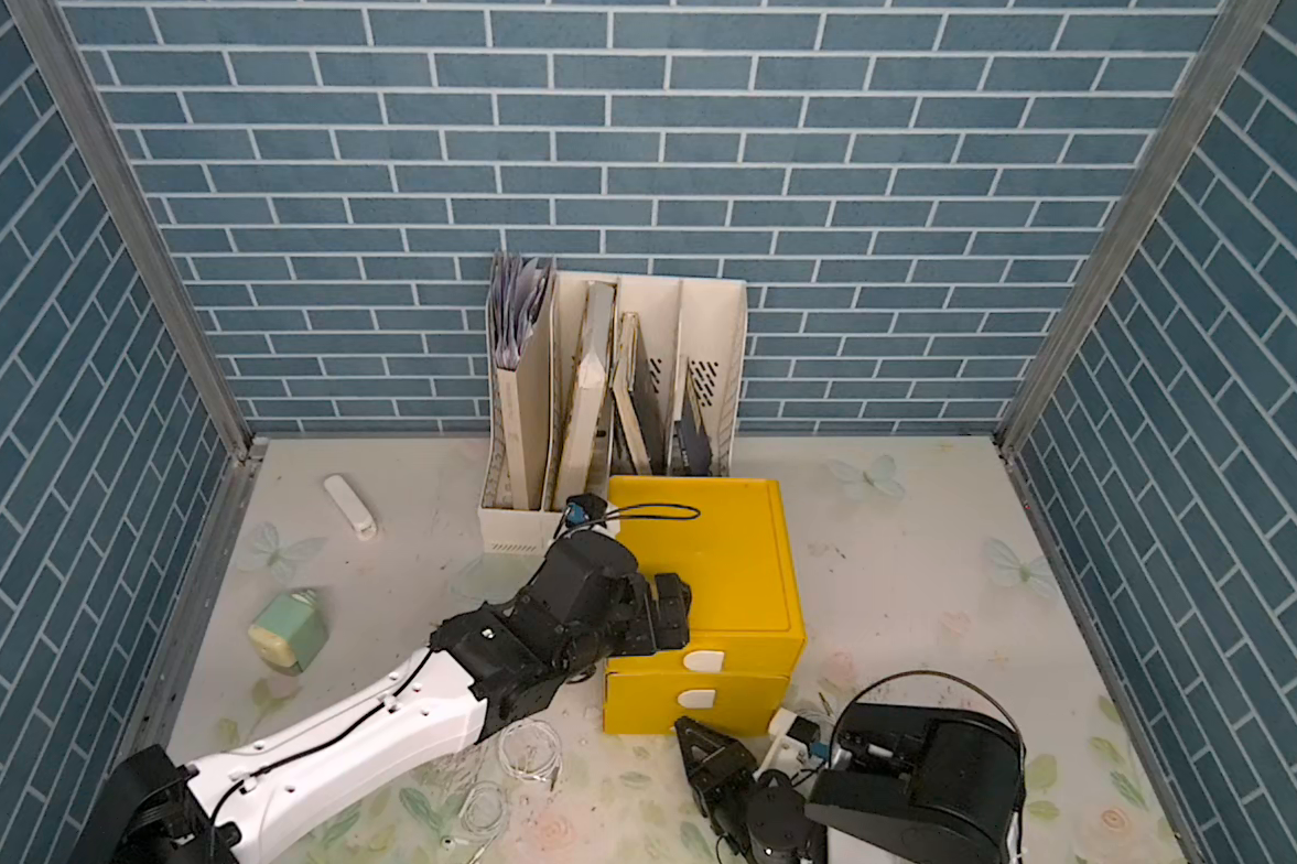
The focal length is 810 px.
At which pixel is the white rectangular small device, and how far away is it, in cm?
(363, 525), 109.5 cm
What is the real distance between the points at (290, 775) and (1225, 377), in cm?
97.1
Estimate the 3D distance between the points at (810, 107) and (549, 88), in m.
0.288
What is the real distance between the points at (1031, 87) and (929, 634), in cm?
63.5
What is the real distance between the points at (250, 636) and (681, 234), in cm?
71.0
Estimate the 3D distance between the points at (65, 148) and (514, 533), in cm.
65.6
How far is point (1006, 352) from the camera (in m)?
1.157
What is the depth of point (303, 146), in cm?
92.5
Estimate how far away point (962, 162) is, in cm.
94.7
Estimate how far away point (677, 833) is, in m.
0.864
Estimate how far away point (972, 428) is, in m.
1.276
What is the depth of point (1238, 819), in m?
0.843
